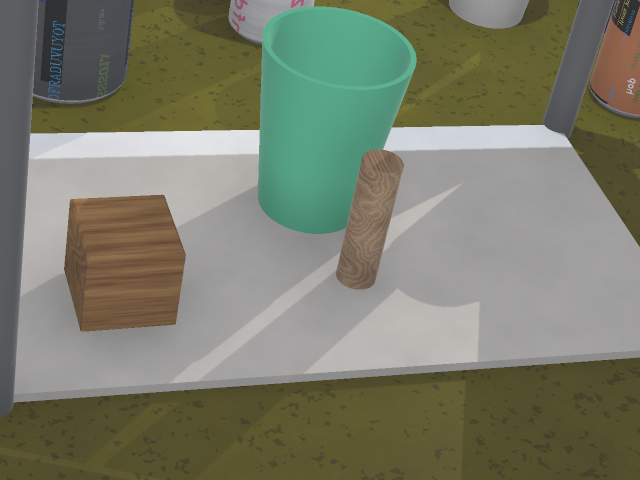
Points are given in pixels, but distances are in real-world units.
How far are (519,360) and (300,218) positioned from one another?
14.0 cm

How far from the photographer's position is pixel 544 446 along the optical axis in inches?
28.69

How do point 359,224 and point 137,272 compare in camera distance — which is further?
point 359,224

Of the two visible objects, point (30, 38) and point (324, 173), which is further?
point (324, 173)

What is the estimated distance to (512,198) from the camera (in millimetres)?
879

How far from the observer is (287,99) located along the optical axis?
0.767 m

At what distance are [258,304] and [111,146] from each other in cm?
14.8

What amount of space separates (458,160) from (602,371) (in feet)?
0.585

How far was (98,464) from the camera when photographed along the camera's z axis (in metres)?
0.672

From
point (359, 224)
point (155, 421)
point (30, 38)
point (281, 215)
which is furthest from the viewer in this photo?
point (281, 215)

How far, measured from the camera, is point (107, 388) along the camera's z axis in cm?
70.3

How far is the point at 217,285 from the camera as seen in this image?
0.774 m

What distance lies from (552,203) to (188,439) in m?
0.294

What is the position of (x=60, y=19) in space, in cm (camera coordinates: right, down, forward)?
(-14.5, -12.3, 84.8)

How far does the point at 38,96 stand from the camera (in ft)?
2.891

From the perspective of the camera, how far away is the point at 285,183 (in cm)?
80.2

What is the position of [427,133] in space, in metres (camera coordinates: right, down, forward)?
(0.065, -0.064, 0.918)
